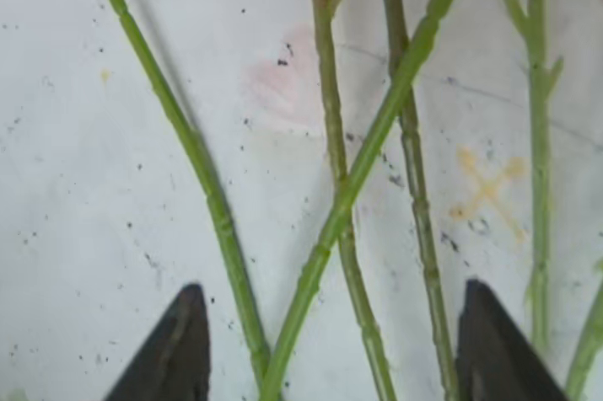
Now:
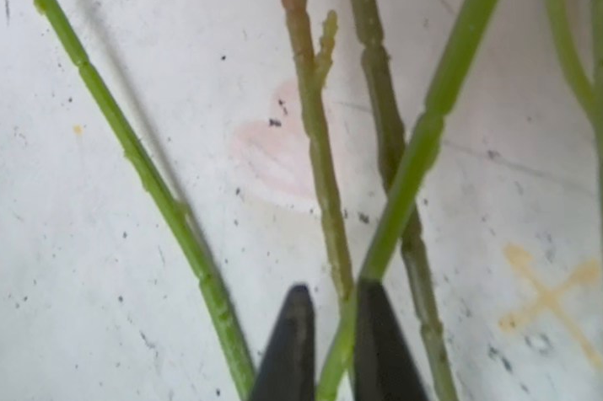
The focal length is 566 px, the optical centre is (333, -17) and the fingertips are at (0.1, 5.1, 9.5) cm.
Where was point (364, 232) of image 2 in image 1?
[353, 145]
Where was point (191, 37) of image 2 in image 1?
out of view
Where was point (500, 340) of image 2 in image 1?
[450, 227]
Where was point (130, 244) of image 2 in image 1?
[143, 175]
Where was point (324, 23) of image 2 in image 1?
out of view
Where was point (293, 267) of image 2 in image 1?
[288, 183]
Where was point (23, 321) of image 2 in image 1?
[29, 256]
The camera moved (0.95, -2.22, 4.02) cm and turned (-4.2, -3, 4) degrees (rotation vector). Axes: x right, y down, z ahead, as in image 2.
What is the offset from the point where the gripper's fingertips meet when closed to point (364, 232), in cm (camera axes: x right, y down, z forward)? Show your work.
Match in image 1: (353, 145)
Lens distortion: small
With the camera's turn undone = (353, 145) rotated by (4.2, 3, -4) degrees = (392, 99)
Parallax in y = 99 − 232 = -133 px
Pixels from centre = 99 − (-17) = 116 px
Depth = (focal length × move down − pixels from centre × move ahead) ÷ parallax = (566 × (-2.22) − 116 × 4.02) ÷ (-133) = (-1256.52 − 466.32) ÷ (-133) = -1722.84 ÷ (-133) = 13.0 cm
Right of the camera ≈ 0.7 cm
Down from the camera ≈ 5.3 cm
From the fingertips = (right, down, depth) − fingertips = (0.7, 5.3, 13.0) − (0.1, 5.1, 9.5) = (0.6, 0.2, 3.5) cm
Would the fingertips close on that exact spot? no
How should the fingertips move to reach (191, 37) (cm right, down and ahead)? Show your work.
Match in image 1: out of view, so can't triangulate
Depth by eye ≈ 15.9 cm
Right of the camera = (x − centre x) × depth ÷ focal length = (191 − 333) × 15.9 ÷ 566 = -4.0 cm
Down from the camera = (y − centre y) × depth ÷ focal length = (37 − (-17)) × 15.9 ÷ 566 = 1.5 cm
From the fingertips = (right, down, depth) − fingertips = (-4.0, 1.5, 15.9) − (0.1, 5.1, 9.5) = (-4.1, -3.6, 6.4) cm
Would the fingertips close on that exact spot? no
